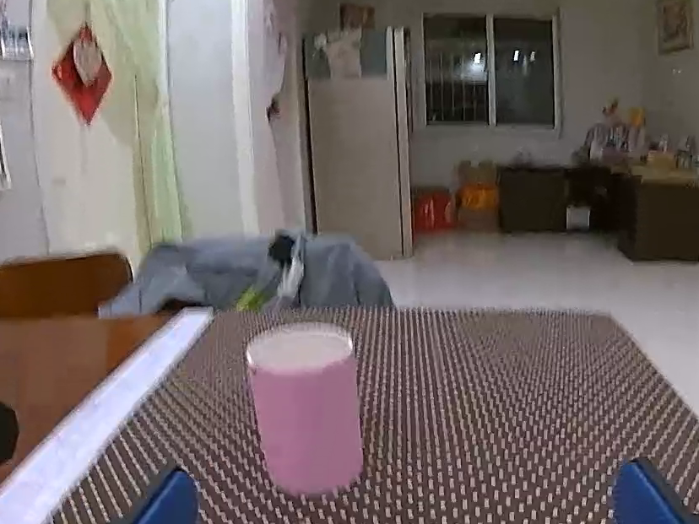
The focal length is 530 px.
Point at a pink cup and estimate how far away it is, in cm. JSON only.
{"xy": [307, 409], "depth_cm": 36.3}
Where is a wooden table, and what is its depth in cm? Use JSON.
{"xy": [8, 380], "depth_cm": 55.9}
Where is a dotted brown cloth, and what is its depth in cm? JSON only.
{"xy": [489, 515], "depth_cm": 36.1}
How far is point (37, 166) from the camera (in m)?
1.227
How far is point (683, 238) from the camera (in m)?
3.276
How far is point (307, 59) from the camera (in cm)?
323.7
